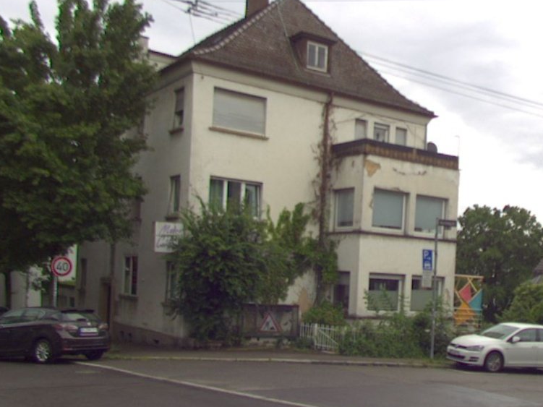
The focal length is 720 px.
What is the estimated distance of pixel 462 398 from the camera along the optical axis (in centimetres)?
1413

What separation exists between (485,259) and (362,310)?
161 feet

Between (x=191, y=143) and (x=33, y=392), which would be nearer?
(x=33, y=392)

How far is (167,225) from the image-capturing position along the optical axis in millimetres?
25901

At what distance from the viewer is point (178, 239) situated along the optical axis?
21.7m

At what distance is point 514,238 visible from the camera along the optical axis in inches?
2878

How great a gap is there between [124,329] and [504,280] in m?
53.3

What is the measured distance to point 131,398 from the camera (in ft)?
39.9

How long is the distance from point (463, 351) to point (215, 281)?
7.83 metres

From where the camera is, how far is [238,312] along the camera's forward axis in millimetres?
23012

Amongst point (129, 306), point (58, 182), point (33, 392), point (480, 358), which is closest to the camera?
point (33, 392)

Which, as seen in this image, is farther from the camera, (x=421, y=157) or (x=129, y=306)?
(x=129, y=306)

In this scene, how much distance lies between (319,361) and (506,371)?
19.8 feet

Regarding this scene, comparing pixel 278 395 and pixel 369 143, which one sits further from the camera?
pixel 369 143

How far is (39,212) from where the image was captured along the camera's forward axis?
2219 centimetres

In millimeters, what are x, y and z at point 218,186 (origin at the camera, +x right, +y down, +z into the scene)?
(-1748, -557, 25525)

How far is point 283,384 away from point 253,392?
1645 mm

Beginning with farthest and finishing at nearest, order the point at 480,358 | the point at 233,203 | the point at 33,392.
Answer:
the point at 233,203
the point at 480,358
the point at 33,392

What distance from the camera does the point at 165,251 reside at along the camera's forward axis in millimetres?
24167

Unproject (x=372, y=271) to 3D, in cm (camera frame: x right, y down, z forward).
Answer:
(360, 235, 2547)

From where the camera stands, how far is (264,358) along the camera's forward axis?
20766mm

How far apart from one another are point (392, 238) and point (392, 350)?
196 inches

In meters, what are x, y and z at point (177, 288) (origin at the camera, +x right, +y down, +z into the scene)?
(-2.91, 2.62, 23.06)
